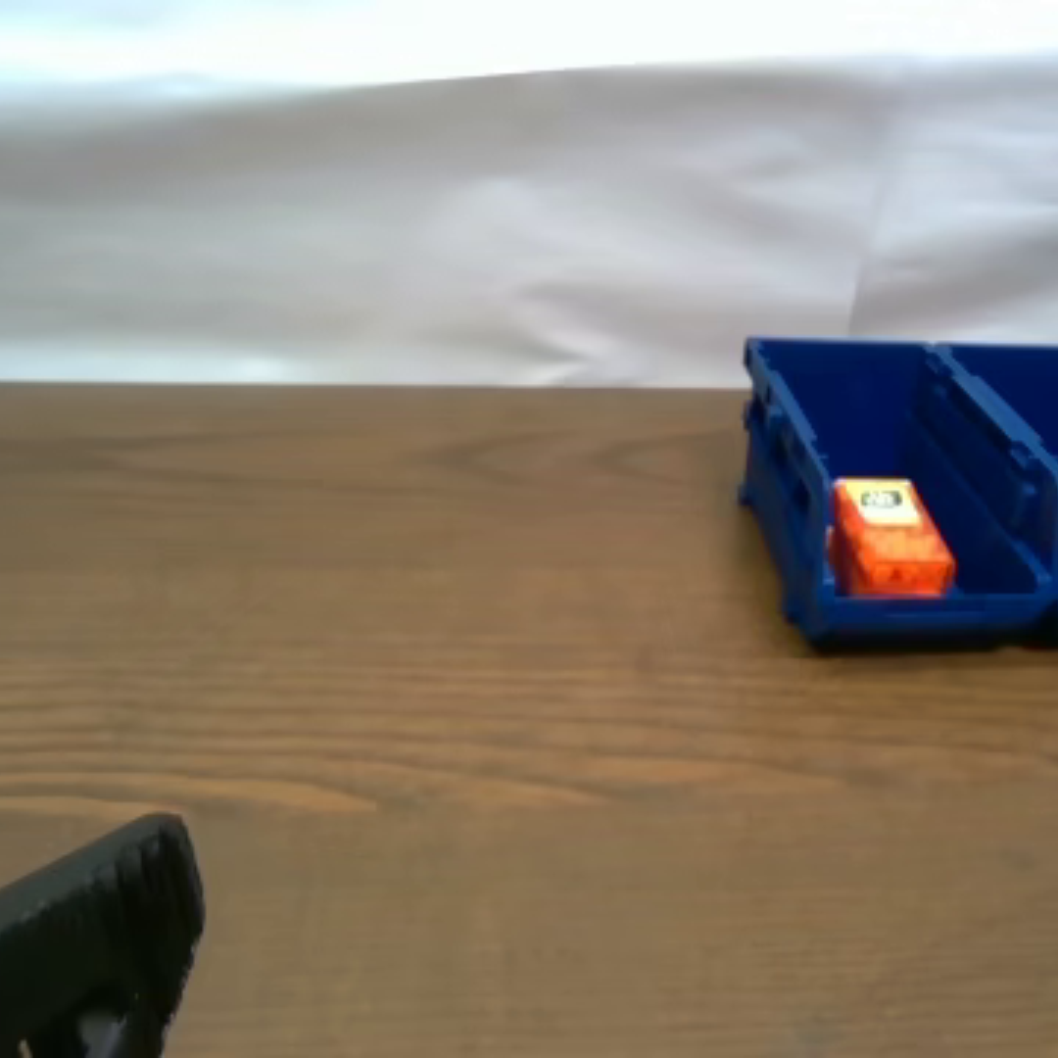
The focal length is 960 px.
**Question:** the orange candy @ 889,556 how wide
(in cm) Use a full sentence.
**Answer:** The real-world width of the orange candy @ 889,556 is close to 4.4 cm.

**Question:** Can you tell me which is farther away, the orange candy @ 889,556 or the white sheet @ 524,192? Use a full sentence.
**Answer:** Ranking the orange candy @ 889,556 and the white sheet @ 524,192 by depth, the farther comes out as the white sheet.

